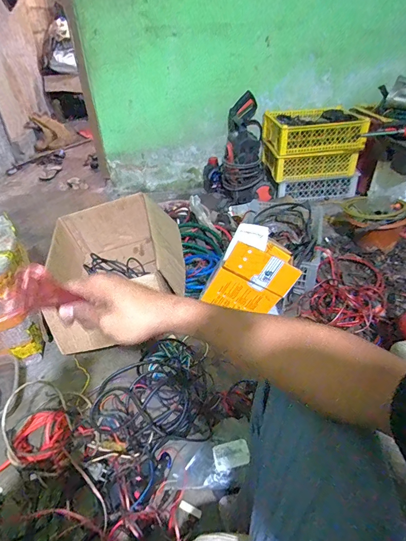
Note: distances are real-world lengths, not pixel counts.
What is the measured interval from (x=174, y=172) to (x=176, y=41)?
23.77 inches

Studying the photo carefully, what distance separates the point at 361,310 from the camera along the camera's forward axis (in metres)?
1.03

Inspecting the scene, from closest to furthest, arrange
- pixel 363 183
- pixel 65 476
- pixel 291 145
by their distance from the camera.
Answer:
pixel 65 476 < pixel 291 145 < pixel 363 183

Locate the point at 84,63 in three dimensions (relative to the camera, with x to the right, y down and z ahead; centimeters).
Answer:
(-53.7, -93.9, 148.2)

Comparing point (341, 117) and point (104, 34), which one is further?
point (341, 117)

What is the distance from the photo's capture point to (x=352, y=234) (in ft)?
4.41

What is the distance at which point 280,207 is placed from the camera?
4.381ft

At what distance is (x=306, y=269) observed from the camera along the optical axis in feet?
3.69

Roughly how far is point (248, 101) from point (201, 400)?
4.330 ft

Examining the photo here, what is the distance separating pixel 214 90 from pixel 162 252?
1.01 metres

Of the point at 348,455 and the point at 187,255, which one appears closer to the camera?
the point at 348,455

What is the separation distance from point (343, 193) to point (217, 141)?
70.3 cm

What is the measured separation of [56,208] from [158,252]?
105.6 cm

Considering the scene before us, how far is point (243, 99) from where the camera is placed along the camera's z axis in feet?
4.97

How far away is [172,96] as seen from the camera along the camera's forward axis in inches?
62.10

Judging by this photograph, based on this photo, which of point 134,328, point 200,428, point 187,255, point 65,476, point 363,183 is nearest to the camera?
point 134,328

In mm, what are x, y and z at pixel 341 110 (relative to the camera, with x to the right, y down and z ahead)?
(659, -760, 1532)

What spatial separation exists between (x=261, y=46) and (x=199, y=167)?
24.63 inches

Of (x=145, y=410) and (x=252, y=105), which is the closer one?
(x=145, y=410)

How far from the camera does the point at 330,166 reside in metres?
1.55

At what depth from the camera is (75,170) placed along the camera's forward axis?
2.22 metres

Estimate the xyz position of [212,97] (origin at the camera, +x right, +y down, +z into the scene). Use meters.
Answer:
(0.048, -0.845, 1.583)

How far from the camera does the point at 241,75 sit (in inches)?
61.10
